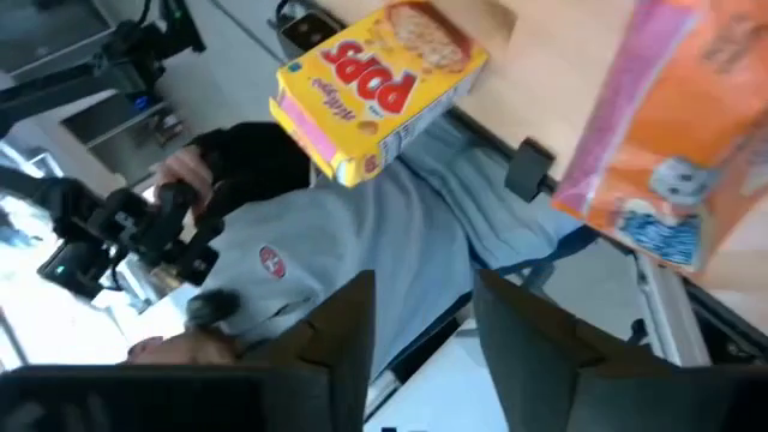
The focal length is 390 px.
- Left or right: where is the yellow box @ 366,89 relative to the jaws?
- Confirmed: left.
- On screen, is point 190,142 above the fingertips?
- Yes.
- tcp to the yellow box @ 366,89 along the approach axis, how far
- 14.3 centimeters.
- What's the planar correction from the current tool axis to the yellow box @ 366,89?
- The gripper should go 2.3 centimeters to the left and 4.8 centimeters up.
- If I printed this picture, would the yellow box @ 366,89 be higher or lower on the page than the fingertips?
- The yellow box @ 366,89 is higher in the picture.
